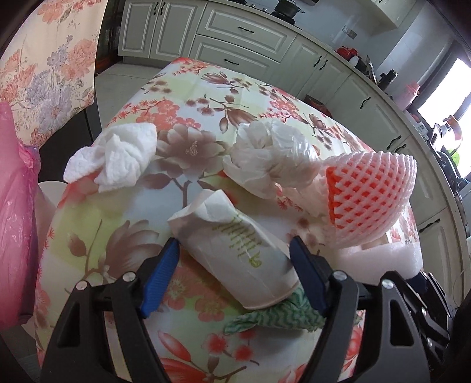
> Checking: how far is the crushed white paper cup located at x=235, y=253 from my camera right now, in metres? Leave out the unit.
0.107
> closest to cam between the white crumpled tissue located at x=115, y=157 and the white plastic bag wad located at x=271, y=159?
white crumpled tissue
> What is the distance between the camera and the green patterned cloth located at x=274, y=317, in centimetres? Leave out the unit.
10.5
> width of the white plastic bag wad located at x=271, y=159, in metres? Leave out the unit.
0.074
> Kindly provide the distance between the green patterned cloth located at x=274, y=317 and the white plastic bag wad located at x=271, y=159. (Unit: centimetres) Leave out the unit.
11.9
